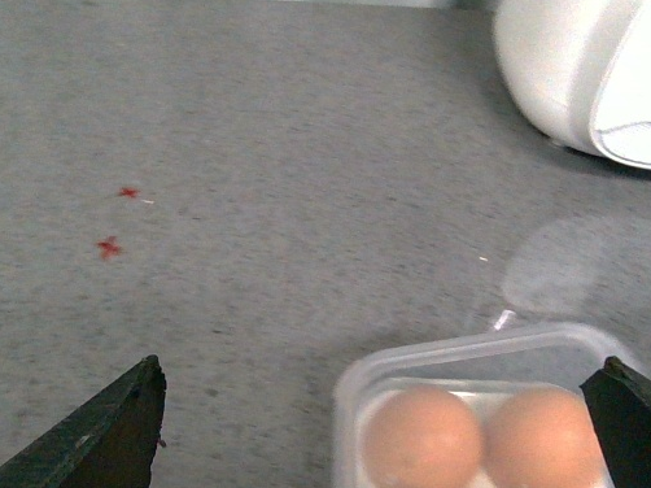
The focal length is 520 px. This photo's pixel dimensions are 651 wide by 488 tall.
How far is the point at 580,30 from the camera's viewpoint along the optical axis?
1.028ft

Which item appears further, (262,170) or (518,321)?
(262,170)

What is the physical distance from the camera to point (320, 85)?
0.426m

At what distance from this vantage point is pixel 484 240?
31.5 centimetres

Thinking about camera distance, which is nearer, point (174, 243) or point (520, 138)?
point (174, 243)

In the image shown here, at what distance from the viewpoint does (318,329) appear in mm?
262

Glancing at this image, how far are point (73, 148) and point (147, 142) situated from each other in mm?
49

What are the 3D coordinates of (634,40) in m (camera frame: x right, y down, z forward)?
(0.170, -0.111, 0.286)

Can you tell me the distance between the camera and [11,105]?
0.383 metres

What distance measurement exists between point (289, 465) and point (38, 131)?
0.961 feet

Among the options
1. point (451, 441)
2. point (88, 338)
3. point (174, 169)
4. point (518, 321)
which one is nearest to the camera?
point (451, 441)

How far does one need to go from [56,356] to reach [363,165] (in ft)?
0.720

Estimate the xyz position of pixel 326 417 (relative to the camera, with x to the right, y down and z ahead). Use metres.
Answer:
(0.000, 0.078, 0.230)

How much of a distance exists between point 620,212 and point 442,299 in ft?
0.508

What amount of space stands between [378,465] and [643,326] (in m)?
0.191

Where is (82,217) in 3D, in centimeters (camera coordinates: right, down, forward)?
(-14.4, -1.6, 30.8)

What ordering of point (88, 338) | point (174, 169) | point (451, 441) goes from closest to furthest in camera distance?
point (451, 441)
point (88, 338)
point (174, 169)

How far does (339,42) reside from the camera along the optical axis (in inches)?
18.87

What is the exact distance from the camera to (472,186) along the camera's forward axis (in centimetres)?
35.0

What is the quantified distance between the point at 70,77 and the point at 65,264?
0.203m

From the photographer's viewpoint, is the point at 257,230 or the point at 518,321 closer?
the point at 518,321

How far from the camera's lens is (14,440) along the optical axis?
215 millimetres

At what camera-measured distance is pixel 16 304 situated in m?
0.263
